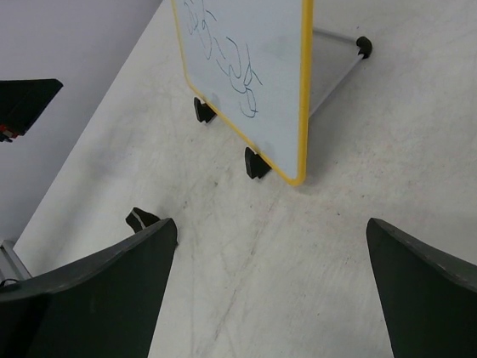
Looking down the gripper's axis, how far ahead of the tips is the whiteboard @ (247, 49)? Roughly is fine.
19 cm
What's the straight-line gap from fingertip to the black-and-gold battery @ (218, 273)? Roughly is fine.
I can't see the black-and-gold battery here.
